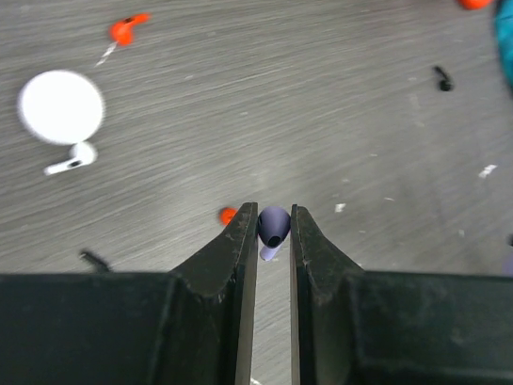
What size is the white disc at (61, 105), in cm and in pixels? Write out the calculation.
Actual size ≈ 4.8 cm
Opposite edges: (61, 71), (61, 144)
Apparent size = 144 − 71 = 73 px
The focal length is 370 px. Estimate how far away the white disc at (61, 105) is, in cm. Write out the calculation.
Distance = focal length × actual size / apparent size = 370 × 4.8 / 73 = 24.3 cm
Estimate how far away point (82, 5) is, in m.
0.261
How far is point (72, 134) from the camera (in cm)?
24.2
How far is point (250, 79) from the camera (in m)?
0.319
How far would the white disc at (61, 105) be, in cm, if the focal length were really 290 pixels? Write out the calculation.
Distance = focal length × actual size / apparent size = 290 × 4.8 / 73 = 19.1 cm
